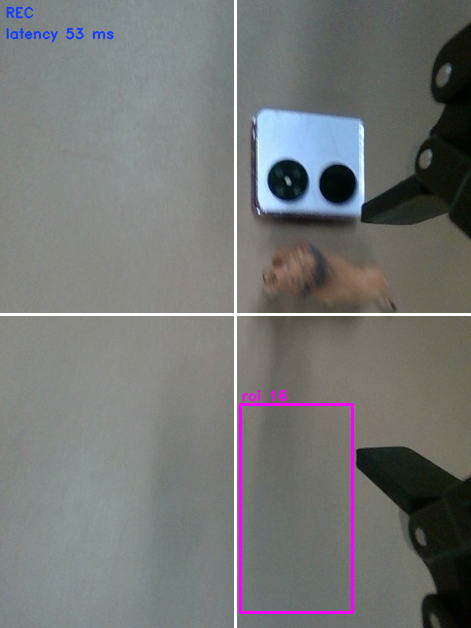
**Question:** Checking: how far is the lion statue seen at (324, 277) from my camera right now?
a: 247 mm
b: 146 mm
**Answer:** a

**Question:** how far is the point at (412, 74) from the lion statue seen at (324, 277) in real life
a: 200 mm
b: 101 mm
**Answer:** a

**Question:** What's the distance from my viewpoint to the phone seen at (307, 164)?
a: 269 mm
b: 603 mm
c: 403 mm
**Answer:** a

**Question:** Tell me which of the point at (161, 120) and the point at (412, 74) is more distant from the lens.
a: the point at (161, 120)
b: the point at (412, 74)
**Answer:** b

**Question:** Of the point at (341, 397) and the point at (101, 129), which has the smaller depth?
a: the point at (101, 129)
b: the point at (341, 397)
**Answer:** a

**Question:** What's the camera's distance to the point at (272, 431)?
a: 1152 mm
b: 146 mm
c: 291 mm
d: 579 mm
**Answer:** c

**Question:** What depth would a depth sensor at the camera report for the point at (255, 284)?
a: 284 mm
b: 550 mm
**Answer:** a

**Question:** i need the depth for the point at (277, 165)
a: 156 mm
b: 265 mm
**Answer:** b

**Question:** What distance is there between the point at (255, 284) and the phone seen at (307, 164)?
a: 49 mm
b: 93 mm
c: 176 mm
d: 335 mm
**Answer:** b

